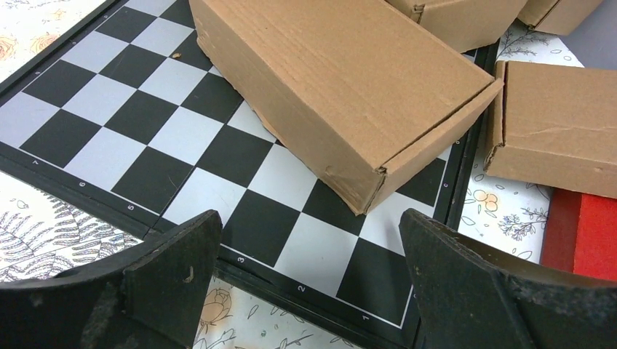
How far does the hand have to reach forward to get level with the paper box at (x=470, y=23)?
1) 68 millimeters 2) 34 millimeters 3) 17 millimeters 4) 138 millimeters
4
Need depth of the red block at (x=579, y=247) from the camera.
1) 175 millimeters 2) 118 millimeters
1
How much do the fingers need to go left or right to get in line with the red block at (x=579, y=247)?
1) left: 151 millimeters 2) right: 151 millimeters
2
